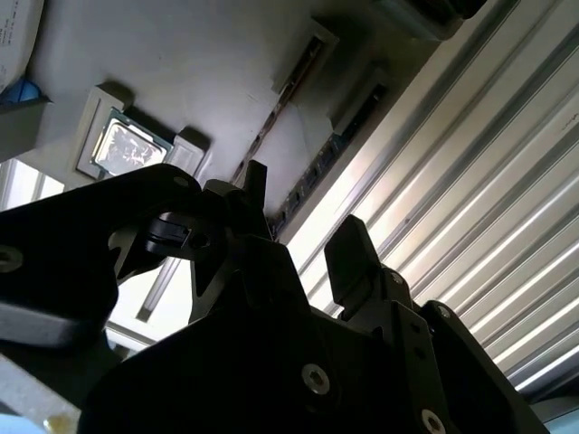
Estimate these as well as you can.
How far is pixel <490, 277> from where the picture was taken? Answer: Somewhere near 24.8 centimeters.
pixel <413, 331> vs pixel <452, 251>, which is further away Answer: Pixel <452, 251> lies farther out.
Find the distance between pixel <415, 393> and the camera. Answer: It's about 6.7 centimeters away.
